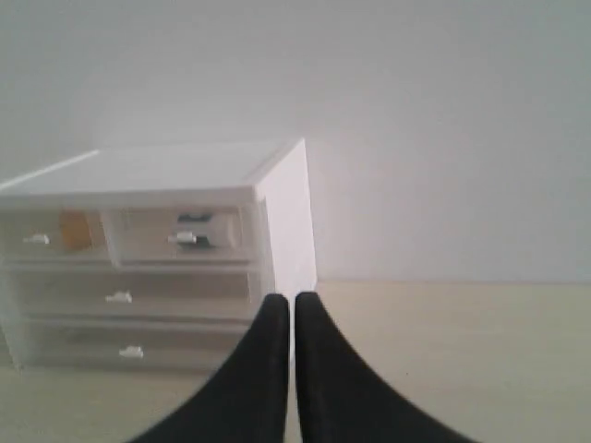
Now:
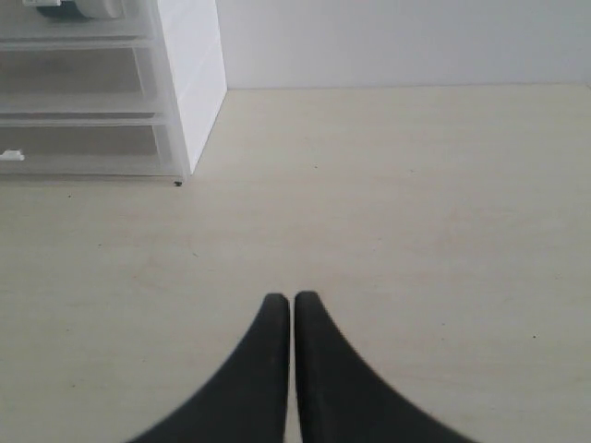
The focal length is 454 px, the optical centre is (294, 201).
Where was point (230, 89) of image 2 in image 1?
[320, 279]
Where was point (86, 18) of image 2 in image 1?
[213, 247]
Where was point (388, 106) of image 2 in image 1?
[473, 305]
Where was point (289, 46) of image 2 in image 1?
[374, 245]
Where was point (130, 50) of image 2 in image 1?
[245, 274]
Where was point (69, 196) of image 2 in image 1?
[177, 392]
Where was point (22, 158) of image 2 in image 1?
[142, 354]
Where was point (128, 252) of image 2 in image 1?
out of view
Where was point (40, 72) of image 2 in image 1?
[170, 286]
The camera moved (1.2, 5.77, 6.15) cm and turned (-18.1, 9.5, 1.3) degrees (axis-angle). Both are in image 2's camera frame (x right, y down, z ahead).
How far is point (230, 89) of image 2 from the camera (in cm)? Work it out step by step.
Match in image 1: (320, 279)
Lens distortion: small
Without the rotation = (320, 279) rotated by (18.1, -9.5, -1.3) degrees = (244, 134)
Disparity in y = 134 − 89 = 45 px
Pixels from centre = 134 − 201 = -67 px
Depth = (focal length × move down − pixels from centre × move ahead) ÷ disparity = (454 × 5.77 − (-67) × 6.15) ÷ 45 = (2619.58 − (-412.05)) ÷ 45 = 3031.63 ÷ 45 = 67.4 cm
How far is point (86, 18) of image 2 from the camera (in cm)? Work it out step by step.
Match in image 1: (213, 247)
Lens distortion: small
Without the rotation = (213, 247) rotated by (18.1, -9.5, -1.3) degrees = (129, 103)
Disparity in y = 103 − 18 = 85 px
Pixels from centre = 103 − 201 = -98 px
Depth = (focal length × move down − pixels from centre × move ahead) ÷ disparity = (454 × 5.77 − (-98) × 6.15) ÷ 85 = (2619.58 − (-602.7)) ÷ 85 = 3222.28 ÷ 85 = 37.9 cm
